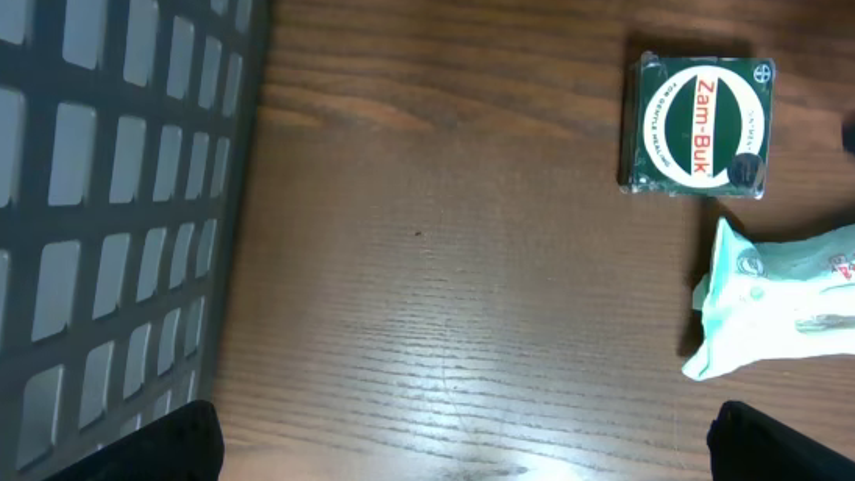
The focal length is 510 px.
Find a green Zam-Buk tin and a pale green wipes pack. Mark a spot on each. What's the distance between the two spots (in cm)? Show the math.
Green Zam-Buk tin: at (698, 108), depth ≈ 23.3 cm
Pale green wipes pack: at (840, 292), depth ≈ 22.5 cm
Difference across the image ≈ 10.4 cm
Depth difference = 23.3 − 22.5 = 0.8 cm
Straight-line distance = √(difference across the image² + depth difference²) = √(10.4² + 0.8²) = 10.4 cm
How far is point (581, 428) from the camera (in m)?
0.276
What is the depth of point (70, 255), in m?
0.147
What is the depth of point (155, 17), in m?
0.166
